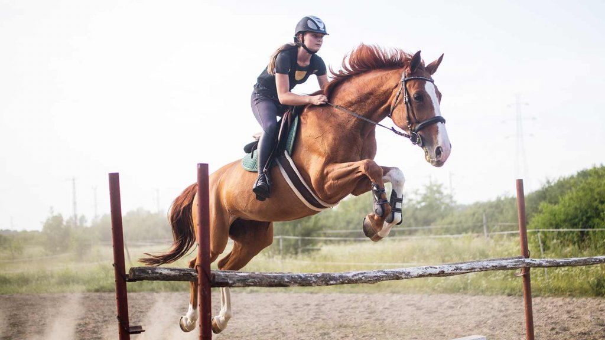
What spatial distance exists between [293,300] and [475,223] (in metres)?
12.7

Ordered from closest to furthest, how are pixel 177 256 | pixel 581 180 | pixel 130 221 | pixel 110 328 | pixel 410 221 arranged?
pixel 177 256
pixel 110 328
pixel 581 180
pixel 130 221
pixel 410 221

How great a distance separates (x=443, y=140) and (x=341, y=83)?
42.8 inches

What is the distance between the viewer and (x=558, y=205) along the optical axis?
10273mm

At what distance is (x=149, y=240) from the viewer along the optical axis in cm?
1936

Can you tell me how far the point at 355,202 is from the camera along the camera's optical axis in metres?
39.6

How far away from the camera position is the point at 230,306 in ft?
15.5

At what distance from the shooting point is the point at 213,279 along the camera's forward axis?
267 cm

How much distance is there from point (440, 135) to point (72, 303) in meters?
8.10

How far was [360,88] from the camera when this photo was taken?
13.2 ft

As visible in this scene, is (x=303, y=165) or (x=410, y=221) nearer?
(x=303, y=165)

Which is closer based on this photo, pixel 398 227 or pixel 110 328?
pixel 110 328

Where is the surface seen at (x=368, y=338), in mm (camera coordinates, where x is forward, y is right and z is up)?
(5934, 783, -1988)

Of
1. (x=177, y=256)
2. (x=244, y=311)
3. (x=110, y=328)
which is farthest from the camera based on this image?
(x=244, y=311)

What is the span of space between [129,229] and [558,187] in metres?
16.9

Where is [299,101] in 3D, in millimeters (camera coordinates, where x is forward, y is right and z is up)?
(4016, -26, 544)

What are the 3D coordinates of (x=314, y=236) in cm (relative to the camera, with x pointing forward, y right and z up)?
(1548, 37, -206)

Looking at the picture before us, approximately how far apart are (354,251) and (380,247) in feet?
3.38

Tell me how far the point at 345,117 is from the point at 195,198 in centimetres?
186

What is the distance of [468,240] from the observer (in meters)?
13.0

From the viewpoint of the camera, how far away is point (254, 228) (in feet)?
16.3

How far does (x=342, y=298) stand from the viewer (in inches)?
367

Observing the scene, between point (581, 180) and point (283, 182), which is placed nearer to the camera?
point (283, 182)
